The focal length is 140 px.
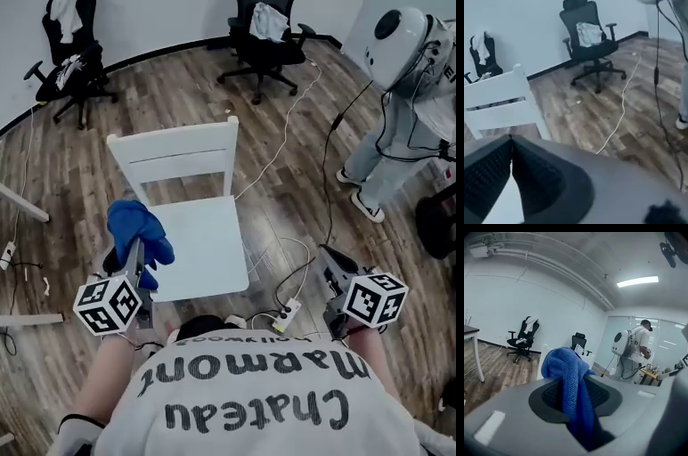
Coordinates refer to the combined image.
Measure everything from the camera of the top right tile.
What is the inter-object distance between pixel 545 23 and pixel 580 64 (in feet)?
2.930

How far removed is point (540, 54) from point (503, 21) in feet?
2.732

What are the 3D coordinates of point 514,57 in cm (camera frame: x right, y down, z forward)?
(-97.2, -86.3, 205.2)

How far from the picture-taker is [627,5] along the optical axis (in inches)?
86.77

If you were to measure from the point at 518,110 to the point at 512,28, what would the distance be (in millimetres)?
1930

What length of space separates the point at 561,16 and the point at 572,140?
1558 mm

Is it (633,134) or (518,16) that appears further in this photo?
(518,16)

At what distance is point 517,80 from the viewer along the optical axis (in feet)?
1.457

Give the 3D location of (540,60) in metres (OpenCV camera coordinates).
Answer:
(-0.559, -0.850, 2.254)

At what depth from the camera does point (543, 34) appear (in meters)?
2.026

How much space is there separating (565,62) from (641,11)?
1763mm

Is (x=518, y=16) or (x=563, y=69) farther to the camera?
(x=563, y=69)

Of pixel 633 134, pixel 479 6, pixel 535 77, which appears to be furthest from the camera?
pixel 535 77

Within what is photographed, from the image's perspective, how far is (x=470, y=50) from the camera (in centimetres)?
165.3

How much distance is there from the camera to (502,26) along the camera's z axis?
5.579ft

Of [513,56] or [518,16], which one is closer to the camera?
[518,16]

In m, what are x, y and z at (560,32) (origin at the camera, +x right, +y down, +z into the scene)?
(-0.180, -1.277, 2.114)

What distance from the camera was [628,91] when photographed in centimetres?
158.0

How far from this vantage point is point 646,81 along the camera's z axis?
1631 millimetres

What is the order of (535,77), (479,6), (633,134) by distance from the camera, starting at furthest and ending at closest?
1. (535,77)
2. (479,6)
3. (633,134)

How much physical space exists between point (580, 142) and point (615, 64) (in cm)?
136.2

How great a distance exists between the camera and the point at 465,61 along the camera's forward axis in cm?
174.5

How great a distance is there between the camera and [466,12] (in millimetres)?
1334
